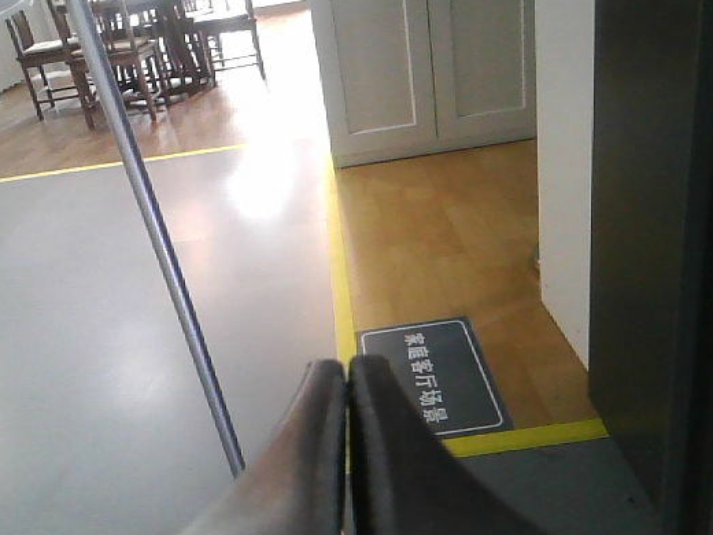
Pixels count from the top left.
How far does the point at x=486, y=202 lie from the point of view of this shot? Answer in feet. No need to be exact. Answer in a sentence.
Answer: It's roughly 8 ft from the lens.
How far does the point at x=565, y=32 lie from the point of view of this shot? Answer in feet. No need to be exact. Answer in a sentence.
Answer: It's roughly 4 ft from the lens.
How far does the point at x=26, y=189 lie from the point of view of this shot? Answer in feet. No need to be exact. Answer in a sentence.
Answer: It's roughly 11 ft from the lens.
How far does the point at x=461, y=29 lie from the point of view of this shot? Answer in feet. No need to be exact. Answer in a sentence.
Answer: It's roughly 9 ft from the lens.
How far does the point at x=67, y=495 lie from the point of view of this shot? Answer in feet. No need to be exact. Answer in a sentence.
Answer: It's roughly 5 ft from the lens.
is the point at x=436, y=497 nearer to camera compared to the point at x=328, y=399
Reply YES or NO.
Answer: YES
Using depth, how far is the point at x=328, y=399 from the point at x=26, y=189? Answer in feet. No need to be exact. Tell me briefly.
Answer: Just about 12 ft.
